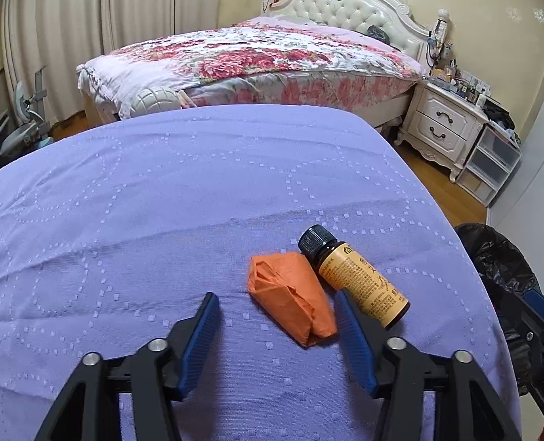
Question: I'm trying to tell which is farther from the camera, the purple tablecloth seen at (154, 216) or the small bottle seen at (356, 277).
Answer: purple tablecloth

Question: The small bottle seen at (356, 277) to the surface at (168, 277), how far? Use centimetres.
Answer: 10.4

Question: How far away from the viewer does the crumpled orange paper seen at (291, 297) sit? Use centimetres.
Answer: 11.0

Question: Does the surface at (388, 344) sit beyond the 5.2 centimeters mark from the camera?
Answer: Yes.

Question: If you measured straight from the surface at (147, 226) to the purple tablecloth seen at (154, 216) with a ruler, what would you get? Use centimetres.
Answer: 1.0

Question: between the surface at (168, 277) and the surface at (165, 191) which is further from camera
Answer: surface at (165, 191)

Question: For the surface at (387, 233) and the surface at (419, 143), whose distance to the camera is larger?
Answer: surface at (419, 143)

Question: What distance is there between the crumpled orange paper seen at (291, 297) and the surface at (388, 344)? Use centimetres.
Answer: 5.2

